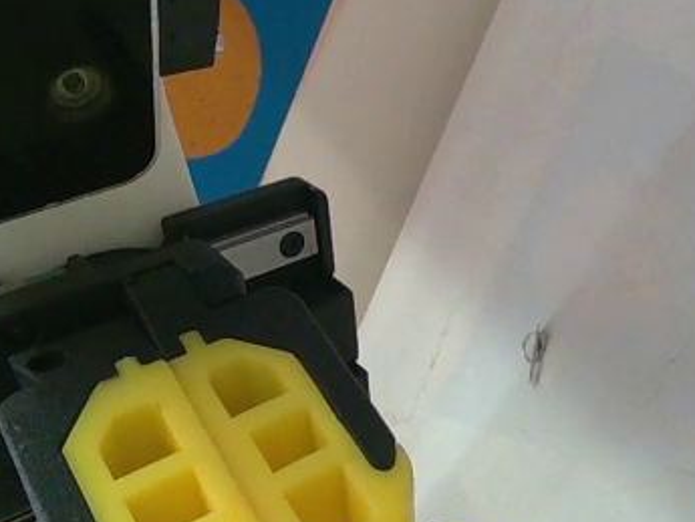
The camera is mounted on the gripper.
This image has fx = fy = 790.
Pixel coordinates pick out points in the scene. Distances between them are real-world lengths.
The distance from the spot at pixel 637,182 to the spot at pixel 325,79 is 16.0 in.
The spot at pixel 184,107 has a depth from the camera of 27.9 in.
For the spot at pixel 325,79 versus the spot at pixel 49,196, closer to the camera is the spot at pixel 49,196.
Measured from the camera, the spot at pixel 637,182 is 14.4 in away.
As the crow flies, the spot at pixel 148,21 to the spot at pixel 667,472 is 9.5 in.
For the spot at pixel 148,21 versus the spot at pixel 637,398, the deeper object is the spot at pixel 637,398.
